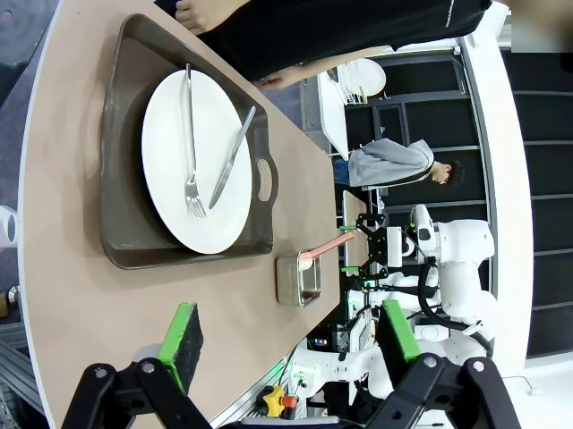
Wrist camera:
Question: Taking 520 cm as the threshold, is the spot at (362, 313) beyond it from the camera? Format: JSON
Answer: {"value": false}

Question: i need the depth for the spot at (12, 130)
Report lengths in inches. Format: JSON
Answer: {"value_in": 31.4}

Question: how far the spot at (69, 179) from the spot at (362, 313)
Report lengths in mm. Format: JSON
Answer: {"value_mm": 2181}

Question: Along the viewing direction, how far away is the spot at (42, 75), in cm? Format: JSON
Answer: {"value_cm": 21.5}

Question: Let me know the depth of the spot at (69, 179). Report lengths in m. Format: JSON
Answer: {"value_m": 0.254}

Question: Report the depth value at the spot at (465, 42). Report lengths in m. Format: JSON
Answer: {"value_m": 3.442}

